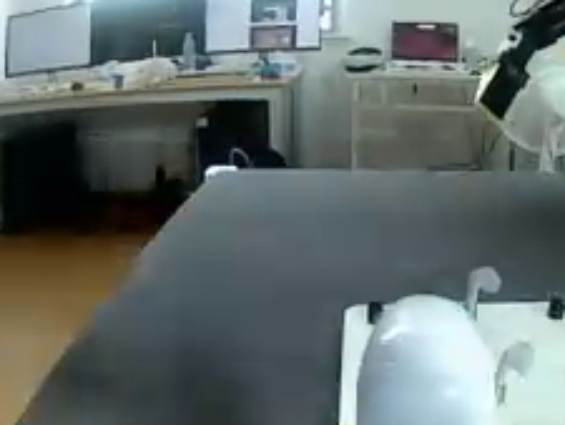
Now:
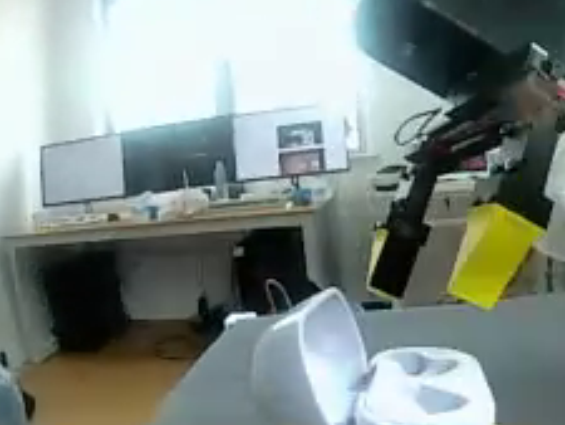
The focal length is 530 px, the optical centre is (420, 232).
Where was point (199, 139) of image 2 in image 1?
[170, 10]
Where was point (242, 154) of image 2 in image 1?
[212, 27]
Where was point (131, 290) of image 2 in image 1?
[90, 161]
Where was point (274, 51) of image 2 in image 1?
out of view
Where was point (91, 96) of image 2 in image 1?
out of view
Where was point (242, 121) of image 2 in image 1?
out of view
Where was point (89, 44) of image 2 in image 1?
out of view
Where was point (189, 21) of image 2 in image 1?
out of view
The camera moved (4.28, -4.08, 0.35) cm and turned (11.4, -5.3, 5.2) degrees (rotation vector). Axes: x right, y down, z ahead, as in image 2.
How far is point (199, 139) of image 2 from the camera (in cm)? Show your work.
Same point in image 1: (170, 10)
Lens distortion: too large to triangulate
Estimated depth ≈ 242.0 cm
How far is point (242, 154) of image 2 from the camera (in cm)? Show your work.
Same point in image 1: (212, 27)
Lens distortion: too large to triangulate
Estimated depth ≈ 244.7 cm
